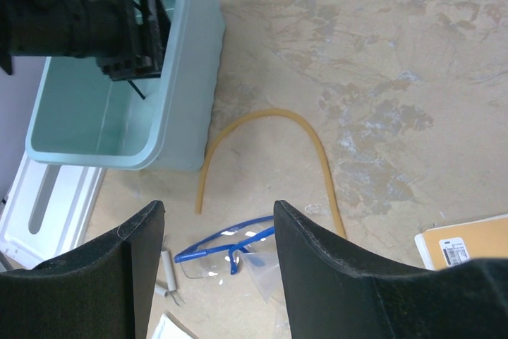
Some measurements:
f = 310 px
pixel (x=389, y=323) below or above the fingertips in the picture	below
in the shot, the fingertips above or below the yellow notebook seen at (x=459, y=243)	above
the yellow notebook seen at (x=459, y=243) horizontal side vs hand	right
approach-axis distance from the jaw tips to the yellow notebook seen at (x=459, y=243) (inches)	2
